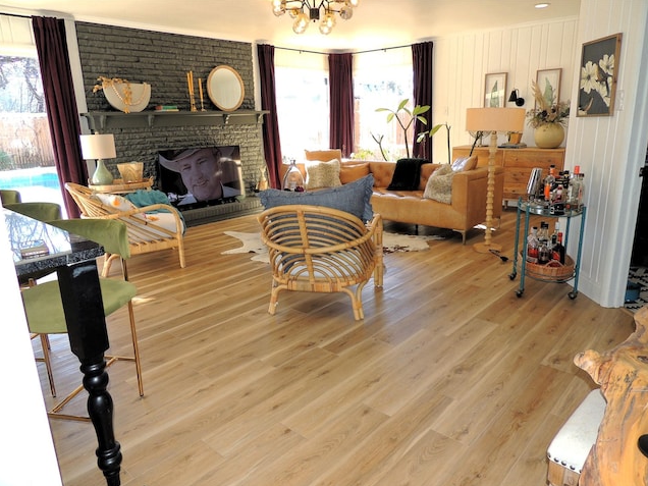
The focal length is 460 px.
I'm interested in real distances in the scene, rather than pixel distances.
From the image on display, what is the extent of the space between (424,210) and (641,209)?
2.03 m

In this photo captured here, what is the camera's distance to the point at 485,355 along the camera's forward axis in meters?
2.63

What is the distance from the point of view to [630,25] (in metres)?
2.88

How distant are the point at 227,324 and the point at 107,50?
14.3ft

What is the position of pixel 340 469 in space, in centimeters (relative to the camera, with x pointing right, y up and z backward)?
(7, -89, -179)

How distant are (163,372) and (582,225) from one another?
2.95 m

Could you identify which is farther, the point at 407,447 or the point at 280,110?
the point at 280,110

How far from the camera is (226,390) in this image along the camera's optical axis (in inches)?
92.4

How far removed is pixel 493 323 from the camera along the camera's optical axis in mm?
3041

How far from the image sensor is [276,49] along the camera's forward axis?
25.3 feet

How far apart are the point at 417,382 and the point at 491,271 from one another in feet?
6.71

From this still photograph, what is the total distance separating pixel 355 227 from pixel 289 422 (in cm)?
130

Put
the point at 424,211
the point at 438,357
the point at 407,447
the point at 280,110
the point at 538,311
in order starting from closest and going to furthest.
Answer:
the point at 407,447
the point at 438,357
the point at 538,311
the point at 424,211
the point at 280,110

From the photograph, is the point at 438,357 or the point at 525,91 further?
the point at 525,91

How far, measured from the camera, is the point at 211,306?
3.47m

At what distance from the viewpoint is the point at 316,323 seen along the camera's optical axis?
123 inches

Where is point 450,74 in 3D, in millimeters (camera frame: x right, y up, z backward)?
(2049, 2715, -7386)

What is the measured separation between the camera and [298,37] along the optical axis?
7108mm

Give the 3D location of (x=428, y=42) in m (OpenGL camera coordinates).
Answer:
(1.70, 3.26, -7.43)

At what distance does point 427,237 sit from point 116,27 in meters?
4.63

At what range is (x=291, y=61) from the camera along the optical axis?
7.99m

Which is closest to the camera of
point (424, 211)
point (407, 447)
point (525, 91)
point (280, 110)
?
point (407, 447)

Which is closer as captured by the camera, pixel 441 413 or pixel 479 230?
pixel 441 413
